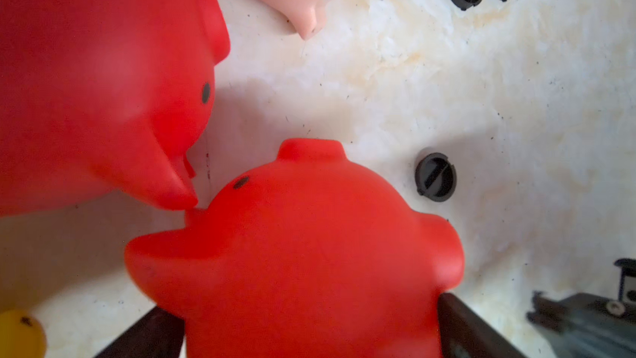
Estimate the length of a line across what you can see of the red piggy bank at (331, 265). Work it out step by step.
Real size: about 11.1 cm
Endpoints: (126, 265), (463, 265)
Apparent size = 463 - 126 = 337 px
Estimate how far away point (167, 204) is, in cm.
8.8
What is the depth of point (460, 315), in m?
0.081
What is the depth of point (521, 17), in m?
0.245
